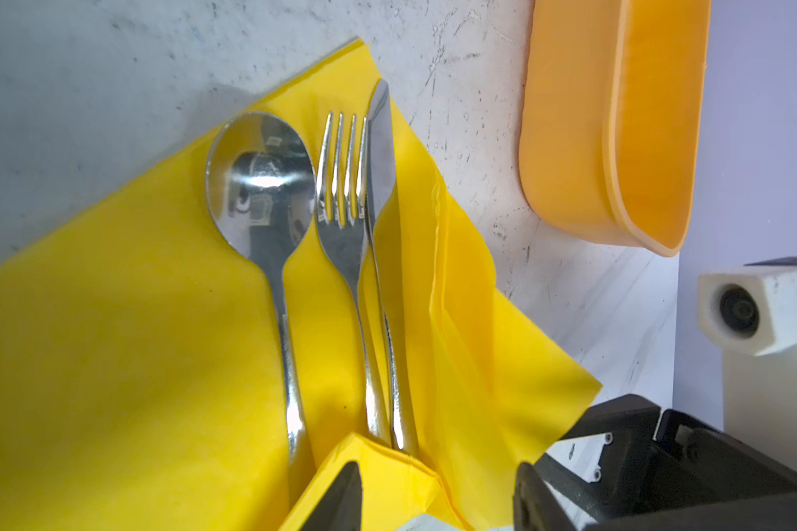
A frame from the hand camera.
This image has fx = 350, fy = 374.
- Does a push to the right in the image carry the knife at (380, 187) away from or toward the spoon at (259, 167)?
- Away from
- Suppose the planner mirrors the frame horizontally. Which side, left or right, holds the orange-yellow plastic tub at (619, 33)?
- Left
- Suppose the picture is rotated 270 degrees clockwise. Is the spoon at (259, 167) then in the bottom or top half?
- Bottom
- Stitching this image onto the right end of a panorama, would the orange-yellow plastic tub at (619, 33) sit nearer the stitch line than the far edge?
- No
